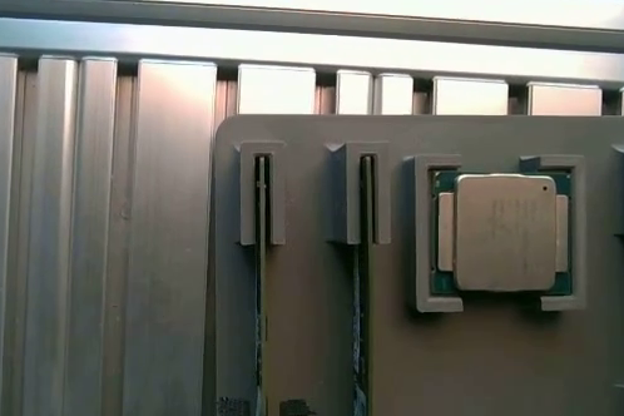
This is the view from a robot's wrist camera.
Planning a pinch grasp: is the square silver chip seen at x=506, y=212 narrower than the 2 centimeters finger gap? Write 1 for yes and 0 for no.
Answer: 0
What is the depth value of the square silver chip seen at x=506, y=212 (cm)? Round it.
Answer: Roughly 18 centimeters
